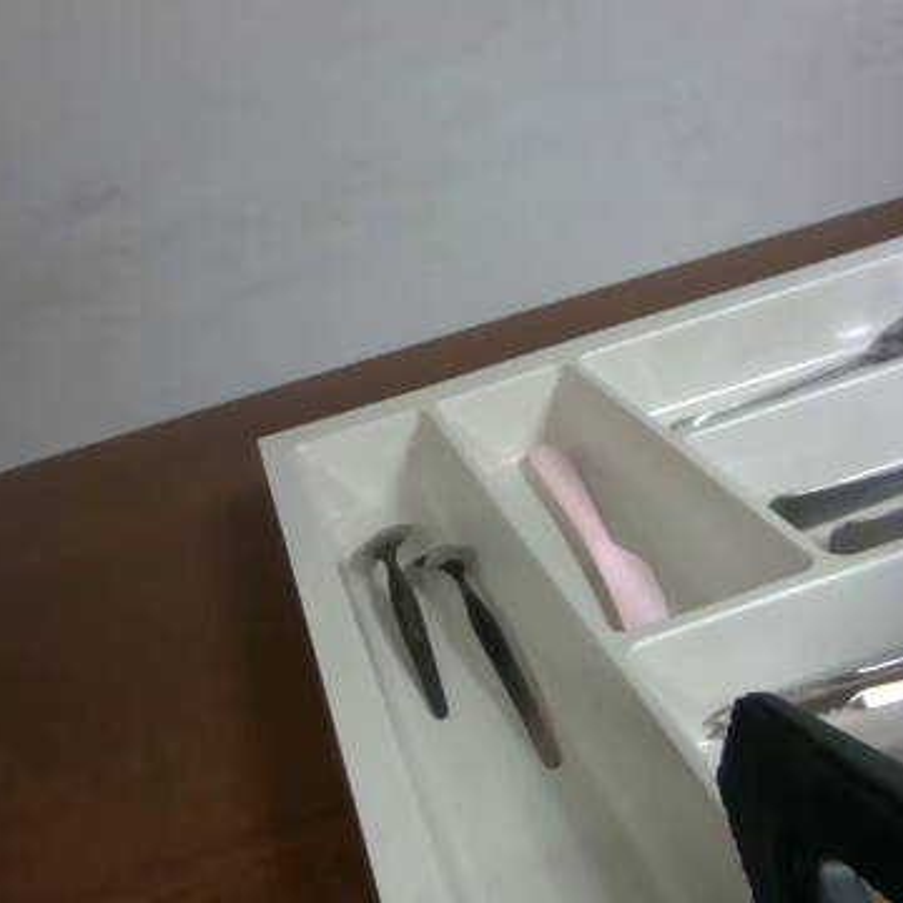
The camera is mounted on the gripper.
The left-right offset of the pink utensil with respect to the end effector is 0.123 m right.
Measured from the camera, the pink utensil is 0.351 m away.
